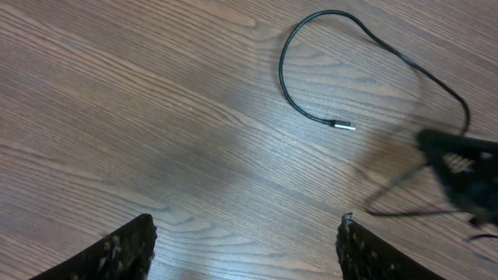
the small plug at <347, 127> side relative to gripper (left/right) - right
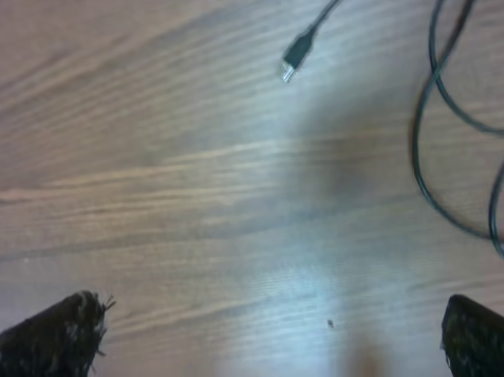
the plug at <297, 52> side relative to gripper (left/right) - right
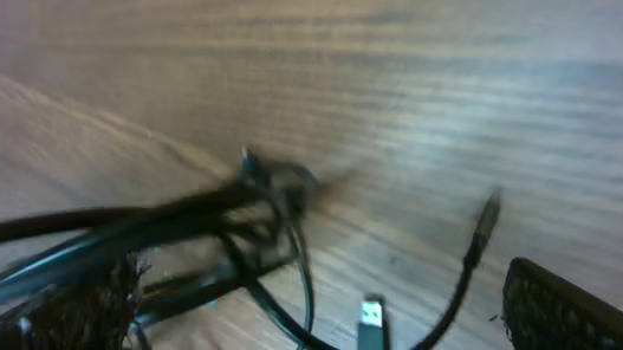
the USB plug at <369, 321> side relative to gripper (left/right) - right
